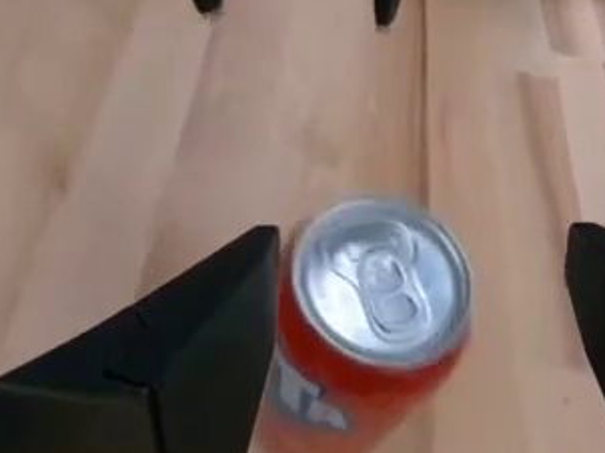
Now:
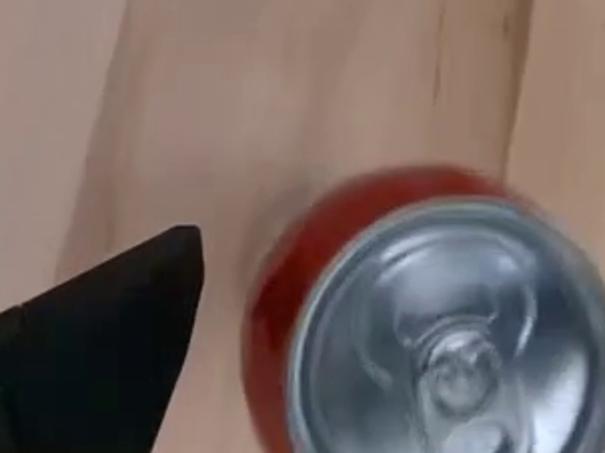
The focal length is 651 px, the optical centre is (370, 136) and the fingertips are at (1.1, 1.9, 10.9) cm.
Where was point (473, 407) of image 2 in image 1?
[392, 288]
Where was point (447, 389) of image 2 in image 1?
[376, 279]
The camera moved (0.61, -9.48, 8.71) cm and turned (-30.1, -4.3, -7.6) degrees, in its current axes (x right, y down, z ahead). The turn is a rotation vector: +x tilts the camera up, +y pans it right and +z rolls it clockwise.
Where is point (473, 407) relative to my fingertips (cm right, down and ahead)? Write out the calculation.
Match in image 1: (392, 288)
Lens distortion: small
Corrected for the turn = (392, 288) rotated by (30.1, 4.3, 7.6) degrees = (446, -57)
Parallax in y = -57 - 407 = -464 px
Pixels from centre = -57 - 136 = -193 px
Depth = (focal length * move down - pixels from centre * move ahead) / parallax = (651 * (-9.48) - (-193) * 8.71) / (-464) = (-6171.48 - (-1681.03)) / (-464) = -4490.45 / (-464) = 9.7 cm
Right of the camera = (x - centre x) * depth / focal length = (473 - 370) * 9.7 / 651 = 1.5 cm
Down from the camera = (y - centre y) * depth / focal length = (407 - 136) * 9.7 / 651 = 4.0 cm
From the fingertips = (right, down, depth) - fingertips = (1.5, 4.0, 9.7) - (1.1, 1.9, 10.9) = (0.4, 2.1, -1.2) cm
If I closed now, would that point be between the fingertips? maybe
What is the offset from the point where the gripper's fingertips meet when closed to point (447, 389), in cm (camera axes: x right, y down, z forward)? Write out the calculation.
Match in image 1: (376, 279)
Lens distortion: small
Corrected for the turn = (376, 279) rotated by (30.1, 4.3, 7.6) degrees = (431, -68)
Parallax in y = -68 - 389 = -457 px
Pixels from centre = -68 - 136 = -204 px
Depth = (focal length * move down - pixels from centre * move ahead) / parallax = (651 * (-9.48) - (-204) * 8.71) / (-457) = (-6171.48 - (-1776.84)) / (-457) = -4394.64 / (-457) = 9.6 cm
Right of the camera = (x - centre x) * depth / focal length = (447 - 370) * 9.6 / 651 = 1.1 cm
Down from the camera = (y - centre y) * depth / focal length = (389 - 136) * 9.6 / 651 = 3.7 cm
From the fingertips = (right, down, depth) - fingertips = (1.1, 3.7, 9.6) - (1.1, 1.9, 10.9) = (0.0, 1.8, -1.3) cm
If I closed now, would that point be between the fingertips? maybe
